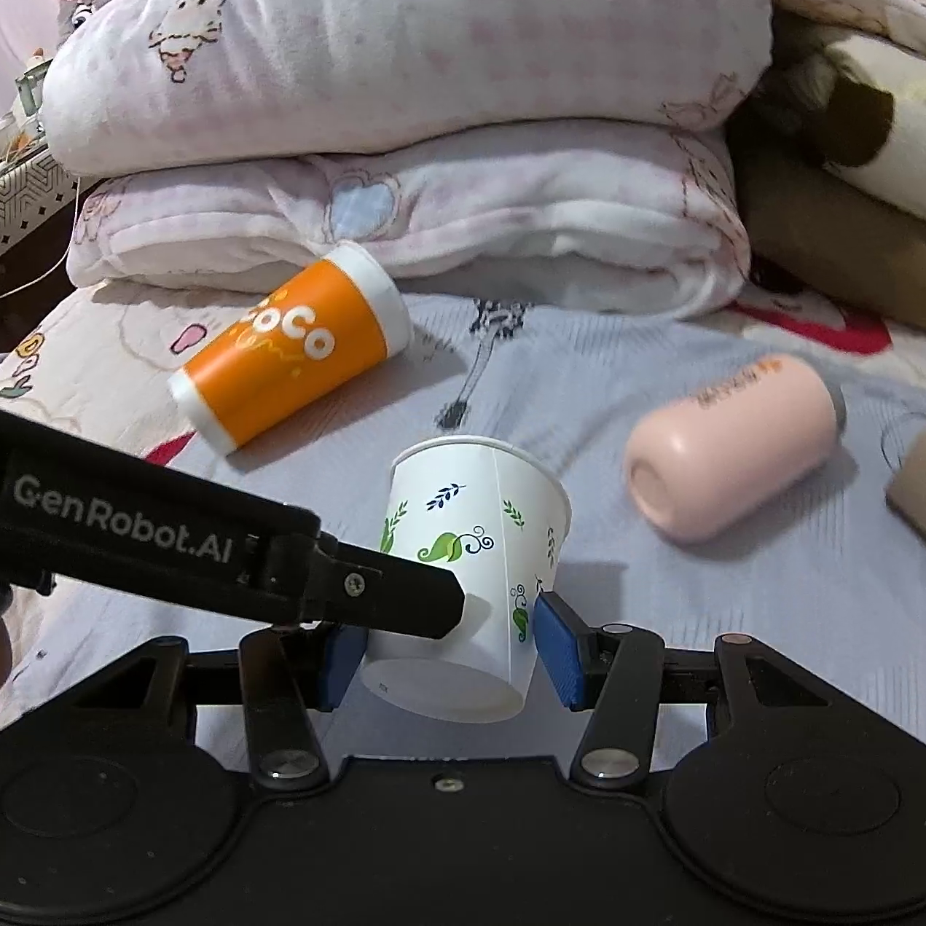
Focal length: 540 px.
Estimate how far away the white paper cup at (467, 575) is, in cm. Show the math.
Physical size ≈ 8.1 cm
Opposite edges: (445, 719), (490, 438)
Size in the image = √((490 − 445)² + (719 − 438)²) = 285 px
Distance = focal length × physical size ÷ size in the image = 540 × 8.1 ÷ 285 = 15.3 cm
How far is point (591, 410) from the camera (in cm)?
28.5
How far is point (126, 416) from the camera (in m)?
0.355
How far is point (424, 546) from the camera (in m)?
0.141
